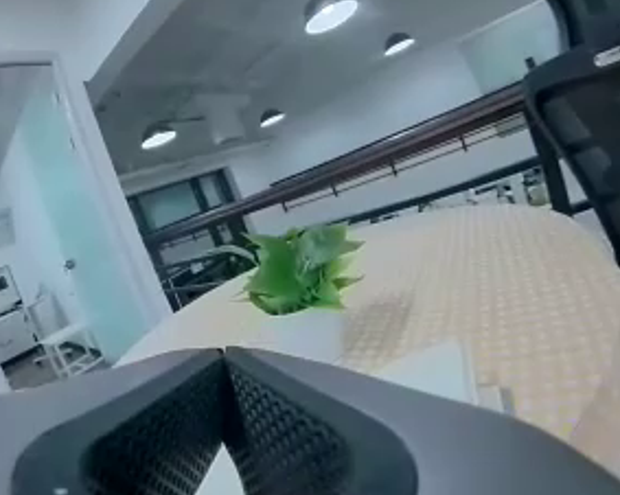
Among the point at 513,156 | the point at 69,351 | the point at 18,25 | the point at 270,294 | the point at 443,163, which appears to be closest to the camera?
the point at 270,294

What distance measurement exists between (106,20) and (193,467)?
227.2 cm

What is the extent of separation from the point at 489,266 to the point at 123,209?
1930mm

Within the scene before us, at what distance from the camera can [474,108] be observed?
989 millimetres

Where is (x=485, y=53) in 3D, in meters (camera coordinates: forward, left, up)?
(4.523, -2.874, 2.824)

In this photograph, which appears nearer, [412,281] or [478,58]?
[412,281]

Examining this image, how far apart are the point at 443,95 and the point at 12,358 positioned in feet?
23.731

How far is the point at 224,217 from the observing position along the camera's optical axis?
164.5 centimetres

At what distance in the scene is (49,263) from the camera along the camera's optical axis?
257.2 centimetres

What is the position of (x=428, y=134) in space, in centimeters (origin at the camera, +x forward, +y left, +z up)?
(108.2, -40.9, 36.3)

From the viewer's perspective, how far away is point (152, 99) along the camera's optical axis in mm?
4135

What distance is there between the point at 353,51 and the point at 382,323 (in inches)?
214.63

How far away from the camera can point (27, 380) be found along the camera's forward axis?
262.5cm

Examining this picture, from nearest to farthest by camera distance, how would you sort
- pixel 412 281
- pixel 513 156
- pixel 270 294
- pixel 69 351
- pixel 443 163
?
pixel 270 294 → pixel 412 281 → pixel 69 351 → pixel 513 156 → pixel 443 163

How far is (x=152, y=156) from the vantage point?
423.7 cm

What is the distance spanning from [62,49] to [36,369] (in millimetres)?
3397

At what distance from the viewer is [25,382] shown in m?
2.575

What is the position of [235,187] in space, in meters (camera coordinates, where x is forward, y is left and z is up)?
(5.690, 1.301, 1.058)

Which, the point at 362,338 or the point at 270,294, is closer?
the point at 270,294

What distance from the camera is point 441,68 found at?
4827mm

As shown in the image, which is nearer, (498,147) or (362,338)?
(362,338)

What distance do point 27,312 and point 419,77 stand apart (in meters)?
6.492

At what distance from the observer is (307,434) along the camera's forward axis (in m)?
0.076
